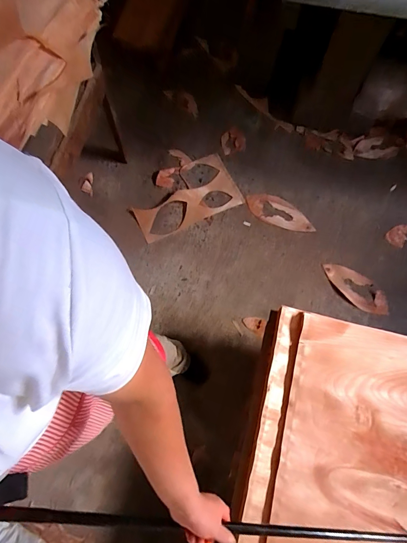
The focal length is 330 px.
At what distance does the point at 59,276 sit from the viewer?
18.5 cm

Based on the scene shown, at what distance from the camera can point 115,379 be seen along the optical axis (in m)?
0.281

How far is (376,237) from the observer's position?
4.936 ft

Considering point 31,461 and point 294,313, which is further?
point 294,313

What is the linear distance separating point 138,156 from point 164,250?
630 millimetres

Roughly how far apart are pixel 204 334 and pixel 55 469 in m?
0.725

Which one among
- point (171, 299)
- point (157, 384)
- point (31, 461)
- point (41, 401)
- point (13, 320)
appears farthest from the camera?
point (171, 299)

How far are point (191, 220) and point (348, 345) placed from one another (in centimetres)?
85.4

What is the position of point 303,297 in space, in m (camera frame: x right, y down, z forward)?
(0.449, 0.114, 1.475)

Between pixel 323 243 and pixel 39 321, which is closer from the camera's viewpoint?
pixel 39 321

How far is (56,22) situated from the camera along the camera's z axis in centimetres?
89.2

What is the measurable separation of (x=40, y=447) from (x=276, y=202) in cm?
139.7

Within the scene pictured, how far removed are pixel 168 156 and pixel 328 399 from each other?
132.1cm

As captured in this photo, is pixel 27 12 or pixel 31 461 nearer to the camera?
pixel 31 461

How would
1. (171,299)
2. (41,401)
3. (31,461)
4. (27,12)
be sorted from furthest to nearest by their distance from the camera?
(171,299)
(27,12)
(31,461)
(41,401)

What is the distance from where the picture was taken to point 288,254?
1.513 m

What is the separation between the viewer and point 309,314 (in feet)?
3.464

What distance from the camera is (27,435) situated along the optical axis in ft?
0.879

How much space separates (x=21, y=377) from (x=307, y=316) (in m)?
0.963

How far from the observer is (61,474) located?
1.175 meters

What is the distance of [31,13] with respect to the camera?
0.909 meters

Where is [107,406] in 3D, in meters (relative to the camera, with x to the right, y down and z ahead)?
(-0.162, 0.227, 0.556)

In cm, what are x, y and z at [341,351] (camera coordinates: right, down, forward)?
(43.1, 25.1, 103.3)
